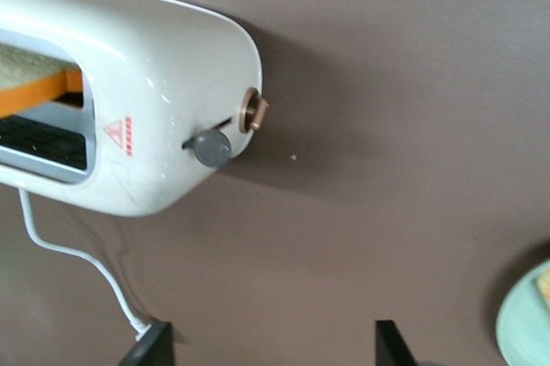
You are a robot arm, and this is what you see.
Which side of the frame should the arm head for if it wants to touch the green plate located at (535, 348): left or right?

right

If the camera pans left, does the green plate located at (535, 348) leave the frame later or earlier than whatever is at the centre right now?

earlier

